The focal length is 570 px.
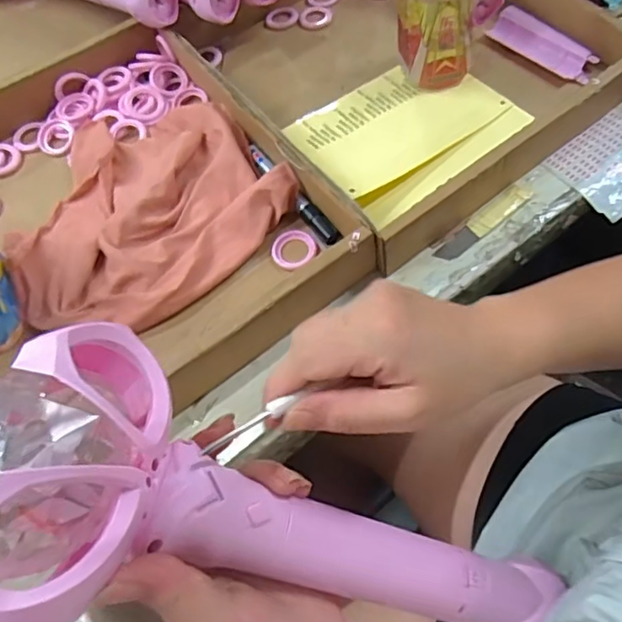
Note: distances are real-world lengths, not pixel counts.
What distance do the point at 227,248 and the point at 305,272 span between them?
0.100 m

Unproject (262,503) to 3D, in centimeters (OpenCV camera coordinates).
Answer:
(-2.0, 8.6, 27.9)

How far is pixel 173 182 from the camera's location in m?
0.516

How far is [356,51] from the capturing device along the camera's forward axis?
1.911ft

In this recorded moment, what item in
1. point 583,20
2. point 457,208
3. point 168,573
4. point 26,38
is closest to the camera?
point 168,573

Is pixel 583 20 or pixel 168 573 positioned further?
pixel 583 20

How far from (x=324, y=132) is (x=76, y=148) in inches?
9.42

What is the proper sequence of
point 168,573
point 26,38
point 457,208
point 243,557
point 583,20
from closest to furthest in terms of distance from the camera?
1. point 168,573
2. point 243,557
3. point 457,208
4. point 583,20
5. point 26,38

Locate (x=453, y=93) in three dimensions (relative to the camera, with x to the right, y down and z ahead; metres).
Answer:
(0.143, -0.220, 0.539)

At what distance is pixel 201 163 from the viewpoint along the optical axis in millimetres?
545

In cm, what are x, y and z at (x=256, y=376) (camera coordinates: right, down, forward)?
(-3.9, 4.7, 45.4)

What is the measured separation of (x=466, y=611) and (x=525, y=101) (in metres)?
0.436

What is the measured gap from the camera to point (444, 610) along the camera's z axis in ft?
1.050

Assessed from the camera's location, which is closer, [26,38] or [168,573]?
[168,573]

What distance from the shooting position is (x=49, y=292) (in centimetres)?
50.2

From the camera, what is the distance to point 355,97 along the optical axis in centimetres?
55.5

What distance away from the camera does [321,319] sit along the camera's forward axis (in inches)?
11.15

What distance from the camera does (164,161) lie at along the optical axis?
1.763 feet

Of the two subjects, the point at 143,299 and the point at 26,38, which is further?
the point at 26,38

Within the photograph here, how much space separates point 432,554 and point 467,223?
0.266 m

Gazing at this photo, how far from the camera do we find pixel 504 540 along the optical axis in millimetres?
449

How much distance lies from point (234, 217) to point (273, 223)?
3.3 centimetres

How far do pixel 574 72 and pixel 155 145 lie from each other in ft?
1.386
